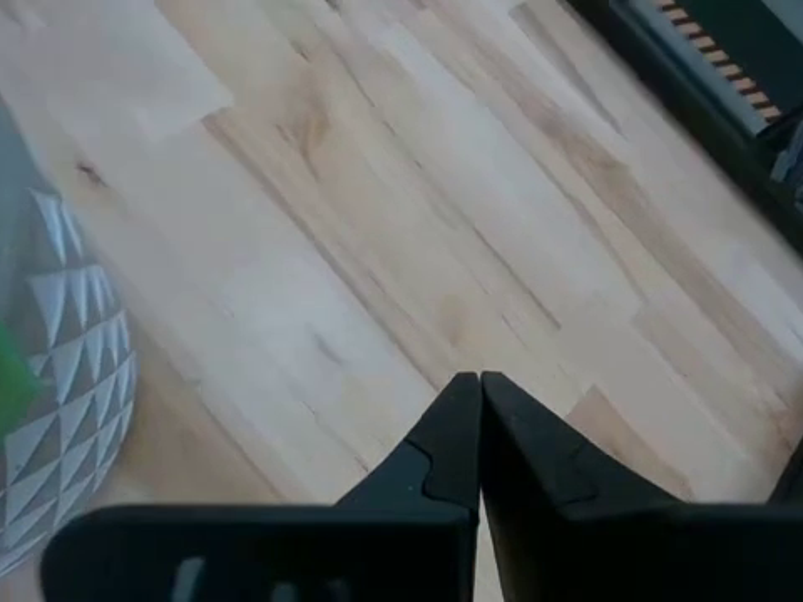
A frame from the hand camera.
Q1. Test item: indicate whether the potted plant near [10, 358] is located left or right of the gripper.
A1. Left

